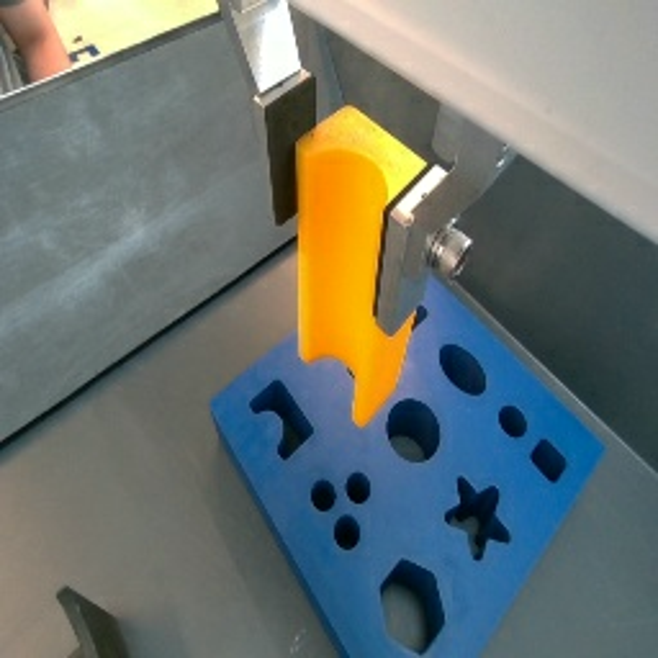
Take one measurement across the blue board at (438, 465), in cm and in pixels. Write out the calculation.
Real size ≈ 23.9 cm
Endpoints: (286, 550), (556, 400)
Size in the image = √((556 - 286)² + (550 - 400)²) = 309 px
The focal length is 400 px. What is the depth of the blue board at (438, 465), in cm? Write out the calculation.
Distance = focal length × real size / size in the image = 400 × 23.9 / 309 = 30.9 cm
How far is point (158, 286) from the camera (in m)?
0.42
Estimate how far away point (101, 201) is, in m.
0.40
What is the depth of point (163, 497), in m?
0.35
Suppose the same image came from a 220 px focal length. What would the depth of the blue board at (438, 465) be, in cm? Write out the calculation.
Distance = focal length × real size / size in the image = 220 × 23.9 / 309 = 17.0 cm
